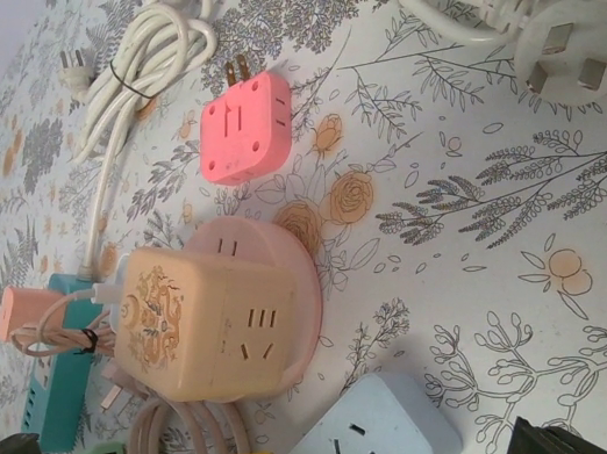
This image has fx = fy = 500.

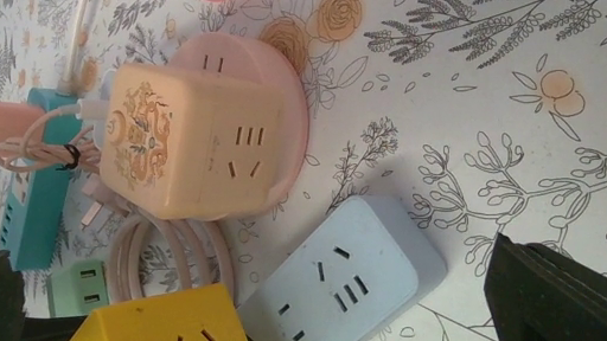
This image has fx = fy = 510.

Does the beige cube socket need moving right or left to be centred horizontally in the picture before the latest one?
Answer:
Right
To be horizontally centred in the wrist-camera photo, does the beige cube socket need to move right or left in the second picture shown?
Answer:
Right
